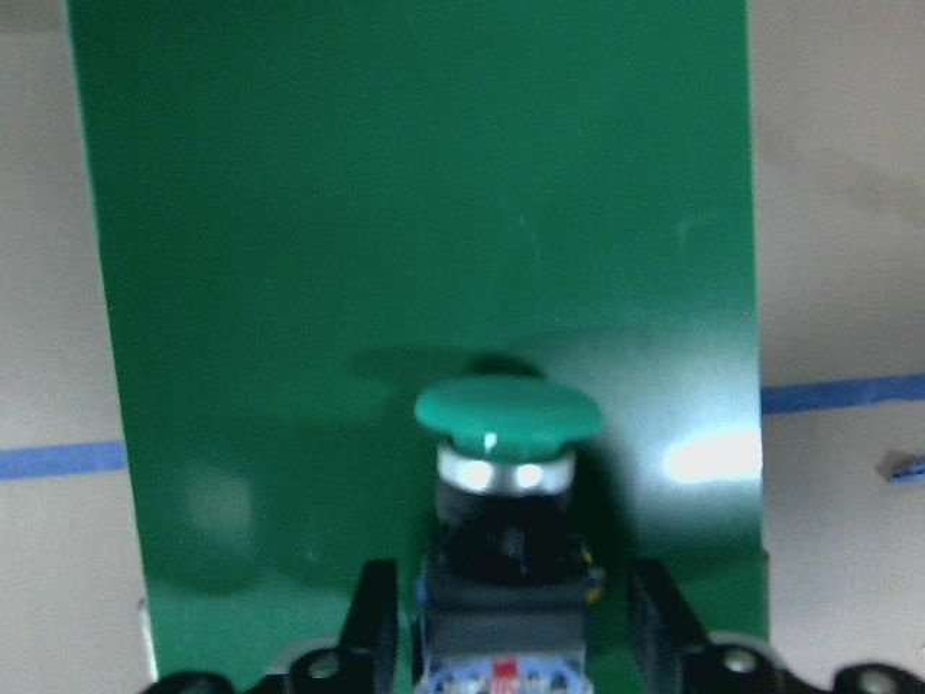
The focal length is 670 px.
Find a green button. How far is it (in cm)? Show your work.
Location: (499, 418)
Opposite edges: (418, 419), (600, 419)
Size in the image = 600 - 418 = 182 px
Actual size ≈ 4.0 cm
Depth = focal length * actual size / size in the image = 670 * 4.0 / 182 = 14.7 cm
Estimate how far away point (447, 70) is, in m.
0.147
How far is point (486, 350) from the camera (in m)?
0.155
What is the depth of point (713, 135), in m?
0.154
